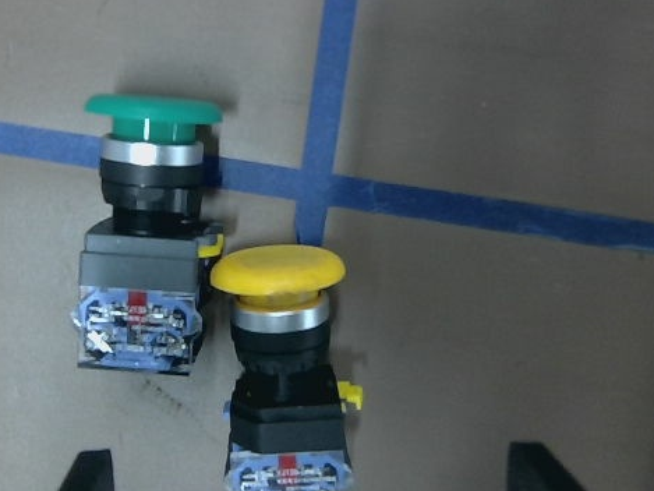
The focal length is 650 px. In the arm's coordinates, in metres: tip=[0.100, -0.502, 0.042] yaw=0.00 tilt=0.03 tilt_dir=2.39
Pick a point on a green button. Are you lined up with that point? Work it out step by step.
Green button: pixel (144, 119)
Going straight down, the gripper lands at: (301, 426)
Gap right in the image ≈ -0.039 m
Gap up in the image ≈ 0.086 m
Image right, in the arm's axes = (cos(yaw), sin(yaw)) = (cos(0.00), sin(0.00)) = (1.000, 0.000)
Image up, in the arm's axes = (-sin(yaw), cos(yaw)) = (0.000, 1.000)
Move = gap right * image right + gap up * image up = -0.039 * (1.000, 0.000) + 0.086 * (0.000, 1.000) = (-0.039, 0.086) m
Goal = tip + move = (0.100, -0.502) + (-0.039, 0.086) = (0.061, -0.416) m
Distance to move = sqrt((-0.039)^2 + 0.086^2) = 0.094 m
Lined up (within 0.02 m)? 0.094 >= 0.02, so no
